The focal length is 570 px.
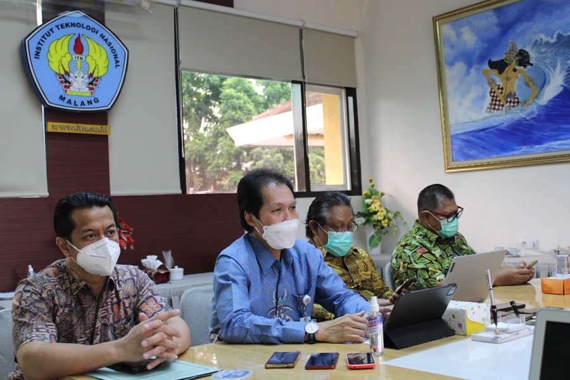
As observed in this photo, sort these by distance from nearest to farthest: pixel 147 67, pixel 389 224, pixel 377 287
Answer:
pixel 377 287 → pixel 147 67 → pixel 389 224

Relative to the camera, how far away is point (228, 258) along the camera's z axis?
2.14 metres

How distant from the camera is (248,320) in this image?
196 centimetres

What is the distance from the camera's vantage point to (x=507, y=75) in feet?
14.9

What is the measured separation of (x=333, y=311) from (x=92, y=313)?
97 cm

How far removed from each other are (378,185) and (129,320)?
12.5 ft

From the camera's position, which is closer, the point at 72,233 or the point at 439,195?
the point at 72,233

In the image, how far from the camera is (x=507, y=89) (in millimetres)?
4527

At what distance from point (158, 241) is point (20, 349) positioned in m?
2.50

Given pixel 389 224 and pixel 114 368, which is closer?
pixel 114 368

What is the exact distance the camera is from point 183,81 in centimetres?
462

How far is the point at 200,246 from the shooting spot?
4.46 meters

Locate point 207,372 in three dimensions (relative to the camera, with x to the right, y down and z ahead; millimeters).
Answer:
(-217, 508, 1604)

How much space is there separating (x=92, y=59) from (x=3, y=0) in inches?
25.0

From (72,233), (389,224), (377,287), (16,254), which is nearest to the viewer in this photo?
(72,233)

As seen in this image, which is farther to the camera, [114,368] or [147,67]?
[147,67]

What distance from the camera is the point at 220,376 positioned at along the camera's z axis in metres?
1.51

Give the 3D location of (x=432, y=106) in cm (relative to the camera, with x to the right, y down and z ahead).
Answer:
(130, -74, 508)

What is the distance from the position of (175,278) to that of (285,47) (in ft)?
7.58

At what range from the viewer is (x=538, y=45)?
4.32 meters

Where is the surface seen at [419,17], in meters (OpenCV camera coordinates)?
(1.20, -1.54, 5.13)

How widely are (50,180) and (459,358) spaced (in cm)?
304

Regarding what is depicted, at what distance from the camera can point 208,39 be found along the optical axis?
183 inches
